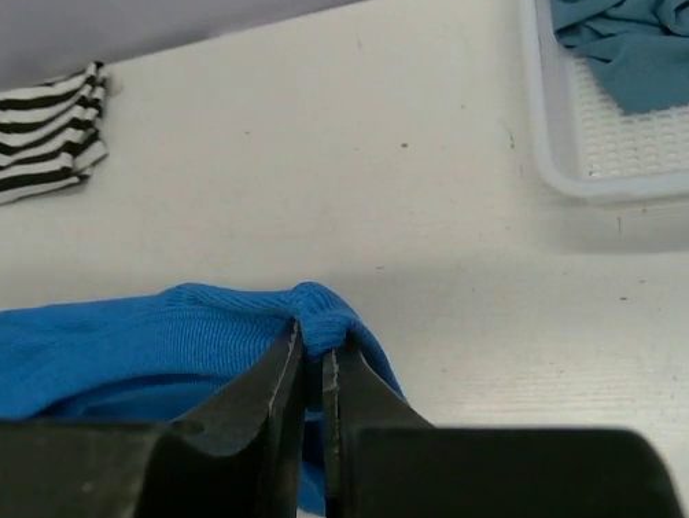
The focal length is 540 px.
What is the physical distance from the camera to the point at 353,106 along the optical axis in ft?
2.06

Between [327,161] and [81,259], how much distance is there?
356 mm

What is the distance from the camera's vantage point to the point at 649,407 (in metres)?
0.42

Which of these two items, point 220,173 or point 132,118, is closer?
point 220,173

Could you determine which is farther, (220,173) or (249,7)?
(249,7)

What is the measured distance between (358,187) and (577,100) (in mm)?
235

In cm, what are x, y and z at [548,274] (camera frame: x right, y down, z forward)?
(18.4, 1.4, 48.6)

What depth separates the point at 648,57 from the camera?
0.49 metres

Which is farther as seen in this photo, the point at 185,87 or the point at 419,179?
the point at 185,87

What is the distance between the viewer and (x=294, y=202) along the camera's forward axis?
612mm

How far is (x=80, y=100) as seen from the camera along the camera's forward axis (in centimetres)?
75.9

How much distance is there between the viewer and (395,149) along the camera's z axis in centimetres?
58.9

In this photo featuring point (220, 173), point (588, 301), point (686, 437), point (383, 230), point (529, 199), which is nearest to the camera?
point (686, 437)

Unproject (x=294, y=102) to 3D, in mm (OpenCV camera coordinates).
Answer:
(-61, -192, 663)

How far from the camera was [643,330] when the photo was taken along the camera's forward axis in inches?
17.45

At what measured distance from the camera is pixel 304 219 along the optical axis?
1.969 feet

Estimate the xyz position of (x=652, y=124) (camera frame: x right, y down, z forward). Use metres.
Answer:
(0.285, -0.124, 0.497)

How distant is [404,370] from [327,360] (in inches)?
15.78

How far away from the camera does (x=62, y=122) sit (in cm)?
75.9

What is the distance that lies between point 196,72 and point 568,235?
53.8 cm

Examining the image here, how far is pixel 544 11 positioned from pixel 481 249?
0.23 m

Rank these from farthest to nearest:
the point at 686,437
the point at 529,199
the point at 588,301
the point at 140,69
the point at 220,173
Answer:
the point at 140,69 > the point at 220,173 > the point at 529,199 > the point at 588,301 > the point at 686,437

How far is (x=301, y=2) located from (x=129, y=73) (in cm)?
28.5
